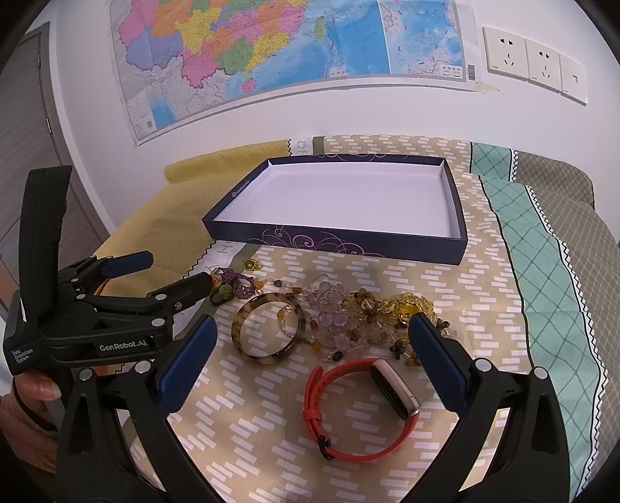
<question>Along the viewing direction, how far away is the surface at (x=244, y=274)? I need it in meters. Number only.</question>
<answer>0.236</answer>
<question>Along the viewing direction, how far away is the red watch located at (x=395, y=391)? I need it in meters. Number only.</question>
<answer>0.108</answer>
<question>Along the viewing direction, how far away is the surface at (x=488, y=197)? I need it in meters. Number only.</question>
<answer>0.254</answer>
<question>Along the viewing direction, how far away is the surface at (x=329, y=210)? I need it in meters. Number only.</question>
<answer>0.290</answer>
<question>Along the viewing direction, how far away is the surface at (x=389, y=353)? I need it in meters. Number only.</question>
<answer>0.148</answer>
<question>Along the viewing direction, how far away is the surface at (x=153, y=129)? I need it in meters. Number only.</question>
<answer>0.533</answer>
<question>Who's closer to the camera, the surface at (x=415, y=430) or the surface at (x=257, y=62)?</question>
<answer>surface at (x=415, y=430)</answer>
